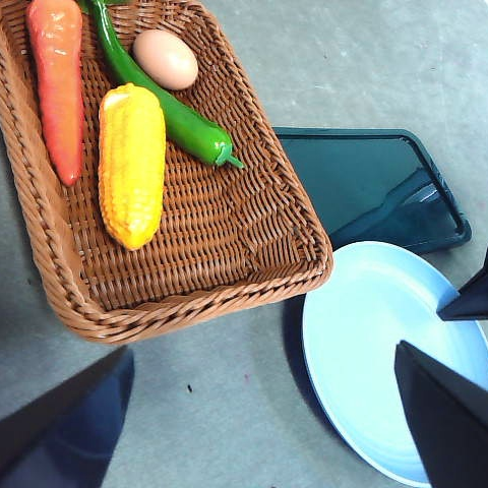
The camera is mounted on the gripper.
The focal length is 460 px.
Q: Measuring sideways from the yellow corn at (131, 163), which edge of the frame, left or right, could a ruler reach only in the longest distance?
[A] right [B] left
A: [A]
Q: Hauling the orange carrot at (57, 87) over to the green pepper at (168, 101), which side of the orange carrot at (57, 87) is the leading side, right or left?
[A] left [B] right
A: [B]
